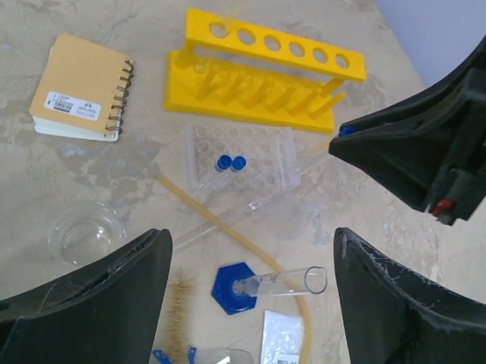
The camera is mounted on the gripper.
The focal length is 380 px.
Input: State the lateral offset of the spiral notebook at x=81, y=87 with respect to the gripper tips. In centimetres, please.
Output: left by 19.3 centimetres
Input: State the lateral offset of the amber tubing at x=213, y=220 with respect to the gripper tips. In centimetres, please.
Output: left by 5.6 centimetres
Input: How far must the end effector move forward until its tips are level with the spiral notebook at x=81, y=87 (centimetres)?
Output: about 25.2 centimetres
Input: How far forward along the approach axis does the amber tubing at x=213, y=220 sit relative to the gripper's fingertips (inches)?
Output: about 6.5 inches
